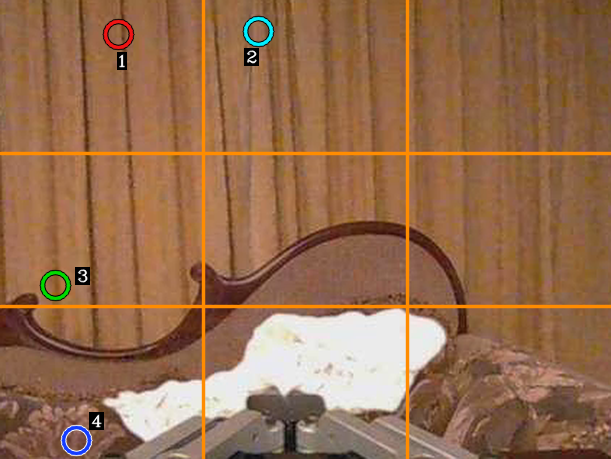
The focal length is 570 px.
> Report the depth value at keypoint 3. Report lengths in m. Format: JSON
{"value_m": 2.21}
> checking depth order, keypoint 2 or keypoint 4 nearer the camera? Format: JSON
{"value": "keypoint 4"}
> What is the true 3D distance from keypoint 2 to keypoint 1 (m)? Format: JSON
{"value_m": 0.56}
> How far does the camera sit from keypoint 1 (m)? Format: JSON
{"value_m": 2.25}
